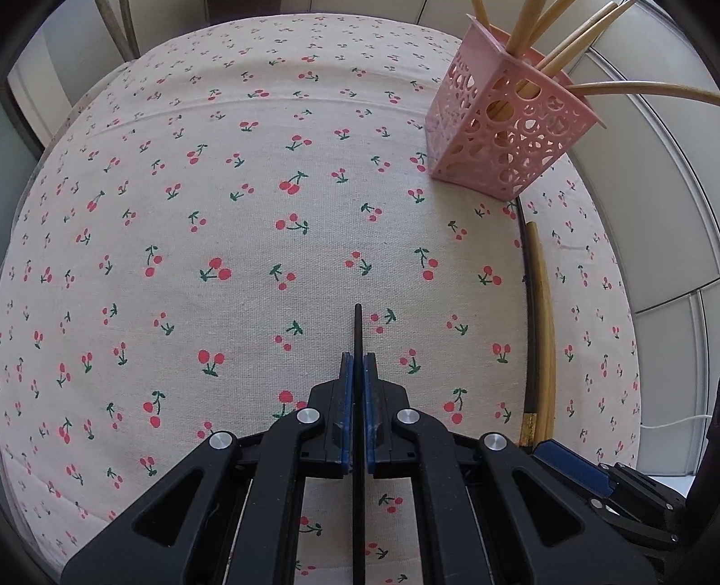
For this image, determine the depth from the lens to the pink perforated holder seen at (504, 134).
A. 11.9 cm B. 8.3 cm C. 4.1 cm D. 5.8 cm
A
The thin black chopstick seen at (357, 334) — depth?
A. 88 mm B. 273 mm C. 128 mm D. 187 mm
C
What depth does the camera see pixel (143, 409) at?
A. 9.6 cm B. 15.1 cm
A
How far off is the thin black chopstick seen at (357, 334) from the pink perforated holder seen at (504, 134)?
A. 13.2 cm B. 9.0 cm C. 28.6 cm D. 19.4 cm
A
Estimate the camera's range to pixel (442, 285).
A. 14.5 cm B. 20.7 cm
A
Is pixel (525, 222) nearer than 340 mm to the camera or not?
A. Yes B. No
A
